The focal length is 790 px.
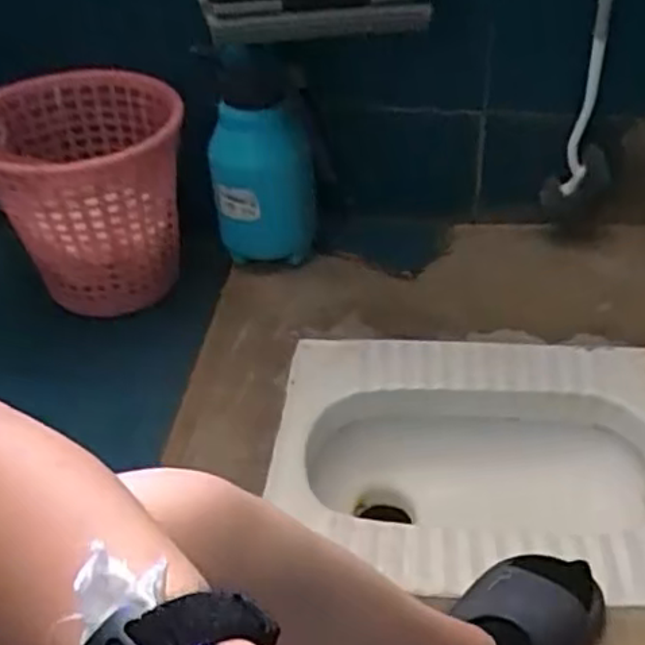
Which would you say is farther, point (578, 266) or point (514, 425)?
point (578, 266)

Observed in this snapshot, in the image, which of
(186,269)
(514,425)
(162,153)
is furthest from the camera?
(186,269)

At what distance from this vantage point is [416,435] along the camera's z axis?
992 millimetres

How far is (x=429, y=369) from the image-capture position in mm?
1020

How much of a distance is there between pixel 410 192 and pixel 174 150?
345mm

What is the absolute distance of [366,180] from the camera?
1.170 meters

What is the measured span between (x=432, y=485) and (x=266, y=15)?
59.4cm

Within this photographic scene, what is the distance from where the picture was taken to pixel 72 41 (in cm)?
123.8

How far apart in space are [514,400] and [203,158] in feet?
1.736

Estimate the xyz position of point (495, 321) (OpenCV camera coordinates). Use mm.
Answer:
(249, -1, 1124)

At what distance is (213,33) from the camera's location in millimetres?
1012

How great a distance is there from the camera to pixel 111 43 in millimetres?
1196

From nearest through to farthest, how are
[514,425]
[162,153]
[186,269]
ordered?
[514,425], [162,153], [186,269]

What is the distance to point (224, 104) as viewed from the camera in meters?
1.098

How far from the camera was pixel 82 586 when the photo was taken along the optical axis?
0.235m

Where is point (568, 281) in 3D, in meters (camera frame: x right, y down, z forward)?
(0.359, -0.060, 1.138)

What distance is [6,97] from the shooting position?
3.682ft

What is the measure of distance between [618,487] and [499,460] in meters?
0.146

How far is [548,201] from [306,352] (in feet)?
1.435

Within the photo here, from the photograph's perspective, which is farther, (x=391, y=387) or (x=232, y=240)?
(x=232, y=240)

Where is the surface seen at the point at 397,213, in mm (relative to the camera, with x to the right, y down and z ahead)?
(116, -163, 1219)

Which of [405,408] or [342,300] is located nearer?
[405,408]

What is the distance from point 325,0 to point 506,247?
0.447 meters
